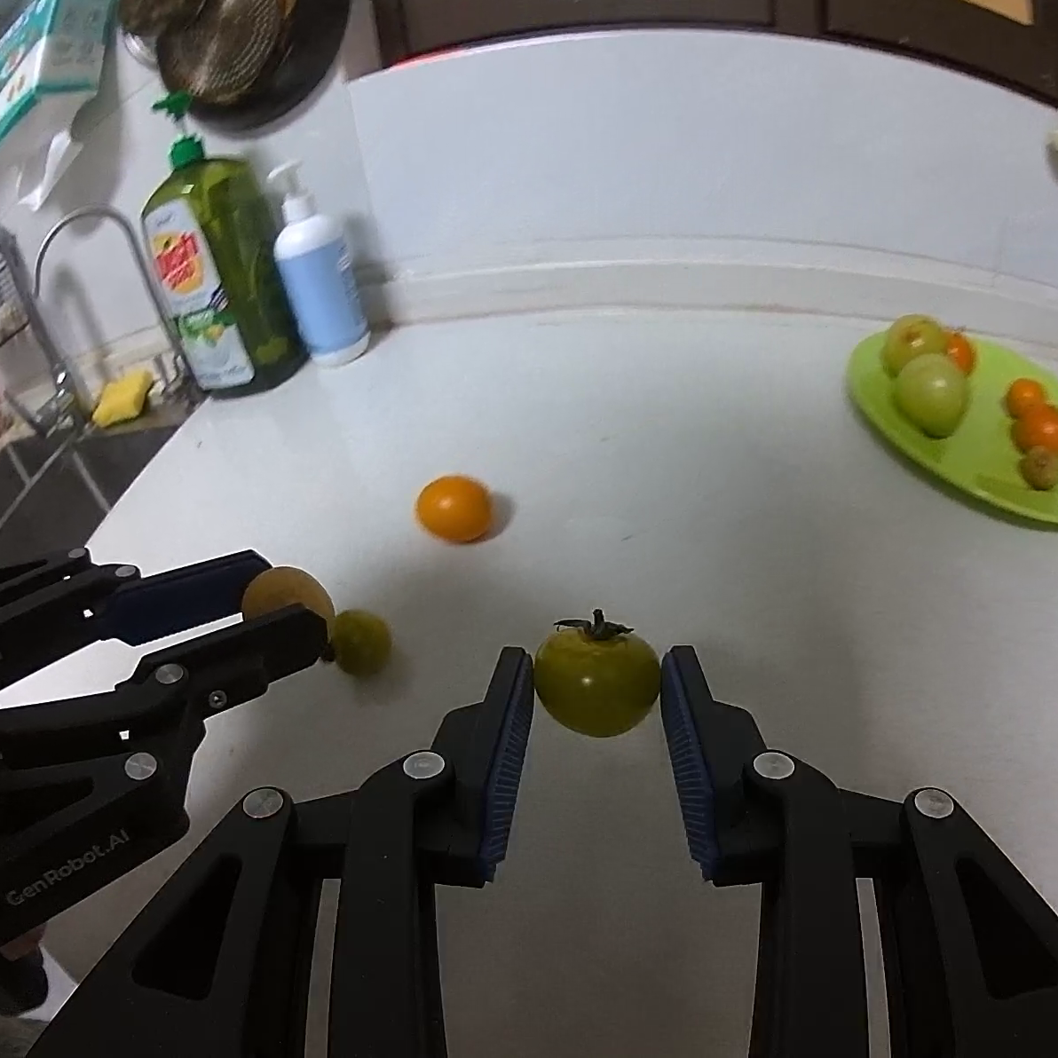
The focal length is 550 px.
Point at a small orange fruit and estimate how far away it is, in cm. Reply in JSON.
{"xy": [453, 507], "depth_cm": 25.0}
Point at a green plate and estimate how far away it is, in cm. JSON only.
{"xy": [980, 459], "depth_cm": 27.8}
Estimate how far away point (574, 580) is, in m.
0.24
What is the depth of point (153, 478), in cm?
34.7
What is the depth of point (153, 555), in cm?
27.9
